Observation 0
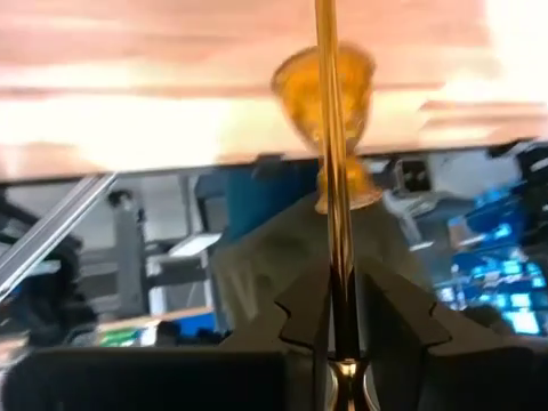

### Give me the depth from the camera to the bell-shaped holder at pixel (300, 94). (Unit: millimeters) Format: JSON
{"result_mm": 242}

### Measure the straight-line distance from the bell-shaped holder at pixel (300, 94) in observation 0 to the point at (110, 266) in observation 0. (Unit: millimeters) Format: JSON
{"result_mm": 2686}

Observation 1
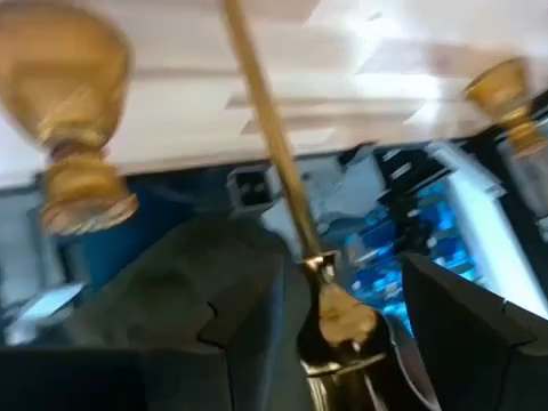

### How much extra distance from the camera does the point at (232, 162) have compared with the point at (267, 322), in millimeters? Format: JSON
{"result_mm": 315}

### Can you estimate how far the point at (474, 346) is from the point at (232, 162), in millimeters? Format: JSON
{"result_mm": 350}

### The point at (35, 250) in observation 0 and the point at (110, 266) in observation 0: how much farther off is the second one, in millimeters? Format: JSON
{"result_mm": 2289}

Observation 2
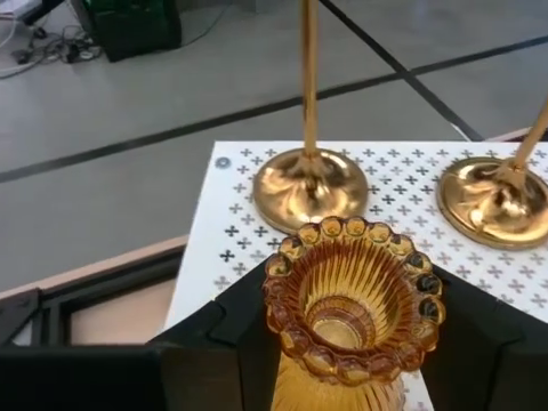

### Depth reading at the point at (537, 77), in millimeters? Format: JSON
{"result_mm": 2068}

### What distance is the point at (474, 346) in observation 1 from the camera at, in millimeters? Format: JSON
{"result_mm": 64}

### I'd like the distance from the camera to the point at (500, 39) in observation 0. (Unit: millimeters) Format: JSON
{"result_mm": 243}

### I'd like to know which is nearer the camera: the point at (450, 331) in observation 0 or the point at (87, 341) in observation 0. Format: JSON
{"result": "point at (450, 331) in observation 0"}

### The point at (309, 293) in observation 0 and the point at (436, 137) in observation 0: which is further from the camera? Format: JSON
{"result": "point at (436, 137) in observation 0"}

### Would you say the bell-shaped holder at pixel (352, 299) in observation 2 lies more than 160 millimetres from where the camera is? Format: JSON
{"result": false}

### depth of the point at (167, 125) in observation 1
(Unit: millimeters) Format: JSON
{"result_mm": 301}

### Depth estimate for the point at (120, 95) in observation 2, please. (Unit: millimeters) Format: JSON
{"result_mm": 2224}

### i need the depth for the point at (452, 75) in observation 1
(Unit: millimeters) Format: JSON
{"result_mm": 363}

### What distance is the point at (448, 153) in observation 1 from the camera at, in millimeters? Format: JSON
{"result_mm": 560}

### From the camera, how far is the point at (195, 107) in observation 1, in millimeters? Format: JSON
{"result_mm": 292}

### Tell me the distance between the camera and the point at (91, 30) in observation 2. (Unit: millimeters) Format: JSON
{"result_mm": 2394}

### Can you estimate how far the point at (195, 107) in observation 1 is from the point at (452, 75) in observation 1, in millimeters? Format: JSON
{"result_mm": 260}

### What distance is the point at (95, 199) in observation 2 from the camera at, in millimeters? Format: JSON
{"result_mm": 1695}

